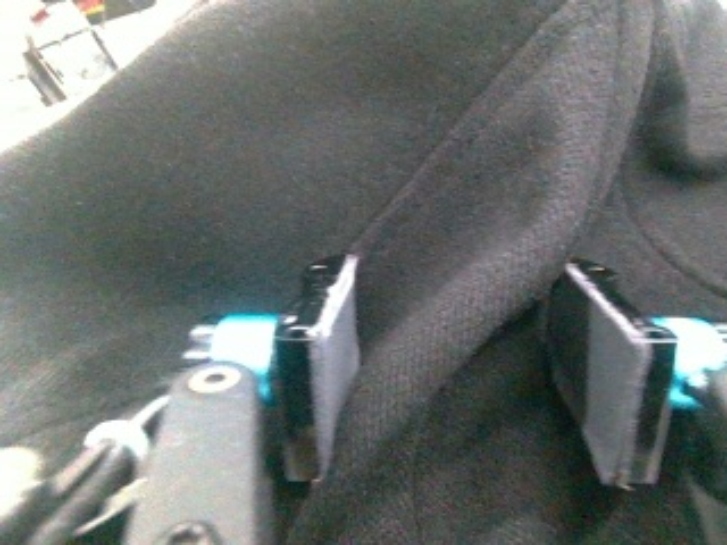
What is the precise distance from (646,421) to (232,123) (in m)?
0.093

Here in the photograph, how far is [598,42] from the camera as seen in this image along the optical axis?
98mm

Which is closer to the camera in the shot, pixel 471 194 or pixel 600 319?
pixel 600 319

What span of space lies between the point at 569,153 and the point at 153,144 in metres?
0.083

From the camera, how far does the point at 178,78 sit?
0.331 ft

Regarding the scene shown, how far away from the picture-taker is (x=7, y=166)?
10.3 cm

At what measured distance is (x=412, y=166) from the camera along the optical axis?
10.5 centimetres

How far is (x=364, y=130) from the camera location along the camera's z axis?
0.348 ft

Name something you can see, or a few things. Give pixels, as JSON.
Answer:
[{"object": "fabric", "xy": [460, 296]}]

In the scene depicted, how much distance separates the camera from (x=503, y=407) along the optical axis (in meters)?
0.095

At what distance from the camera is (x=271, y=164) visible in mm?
106

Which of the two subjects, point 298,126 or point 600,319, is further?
point 298,126

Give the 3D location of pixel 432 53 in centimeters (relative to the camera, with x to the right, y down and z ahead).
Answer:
(1.4, -4.5, 10.1)

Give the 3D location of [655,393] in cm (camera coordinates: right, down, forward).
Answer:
(4.3, 1.8, 6.8)

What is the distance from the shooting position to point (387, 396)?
0.275ft

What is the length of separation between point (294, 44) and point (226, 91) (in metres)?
0.017

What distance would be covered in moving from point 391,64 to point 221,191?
0.146 ft
